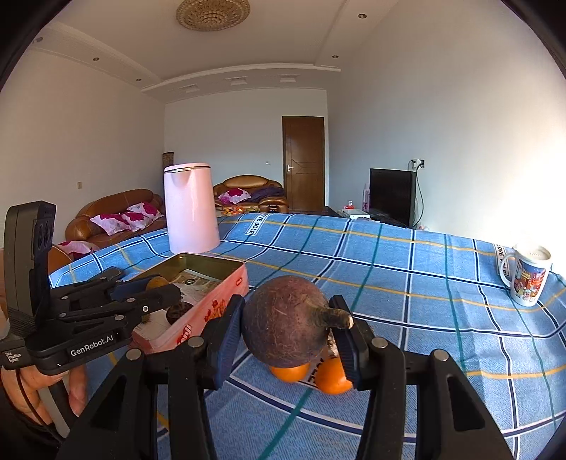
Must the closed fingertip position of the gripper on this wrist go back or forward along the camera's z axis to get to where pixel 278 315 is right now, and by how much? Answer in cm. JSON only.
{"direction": "back", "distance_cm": 3.6}

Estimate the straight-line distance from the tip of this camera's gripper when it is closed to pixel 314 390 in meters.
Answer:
0.106

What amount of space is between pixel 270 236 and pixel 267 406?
0.413m

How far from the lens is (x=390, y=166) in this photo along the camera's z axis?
77.12 inches

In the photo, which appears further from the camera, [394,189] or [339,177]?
[339,177]

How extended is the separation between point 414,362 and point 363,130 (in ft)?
9.871

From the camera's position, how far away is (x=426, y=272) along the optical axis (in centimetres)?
34.7

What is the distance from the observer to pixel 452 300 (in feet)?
0.857

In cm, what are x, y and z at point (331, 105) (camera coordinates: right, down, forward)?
(90.3, -271.1, 358.0)

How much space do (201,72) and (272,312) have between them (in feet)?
13.991

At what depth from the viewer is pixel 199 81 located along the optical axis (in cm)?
293.1

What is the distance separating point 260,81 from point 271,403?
4.559m

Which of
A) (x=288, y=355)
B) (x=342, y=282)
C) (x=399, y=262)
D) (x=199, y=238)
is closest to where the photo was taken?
(x=288, y=355)

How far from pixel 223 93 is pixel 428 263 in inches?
189.70

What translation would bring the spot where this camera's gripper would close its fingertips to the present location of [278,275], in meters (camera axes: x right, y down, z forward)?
(-0.014, 0.019, 0.253)

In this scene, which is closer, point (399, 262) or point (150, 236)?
point (399, 262)

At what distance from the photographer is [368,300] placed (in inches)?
11.68

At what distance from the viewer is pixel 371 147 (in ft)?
7.540

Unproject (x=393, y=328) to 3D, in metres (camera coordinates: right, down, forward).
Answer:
(0.134, 0.106, 0.233)

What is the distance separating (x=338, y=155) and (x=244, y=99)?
89.17 inches

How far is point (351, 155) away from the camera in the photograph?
3.023 m

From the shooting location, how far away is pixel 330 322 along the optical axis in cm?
9.0

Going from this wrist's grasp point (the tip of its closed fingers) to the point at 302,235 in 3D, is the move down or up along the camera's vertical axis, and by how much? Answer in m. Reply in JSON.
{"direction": "up", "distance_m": 0.057}

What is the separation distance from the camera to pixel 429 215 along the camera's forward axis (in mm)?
1418

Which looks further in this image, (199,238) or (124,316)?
(199,238)

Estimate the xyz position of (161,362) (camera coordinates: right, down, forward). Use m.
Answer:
(-0.049, 0.047, 0.066)

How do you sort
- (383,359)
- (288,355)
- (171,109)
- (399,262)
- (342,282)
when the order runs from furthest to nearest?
(171,109), (399,262), (342,282), (288,355), (383,359)
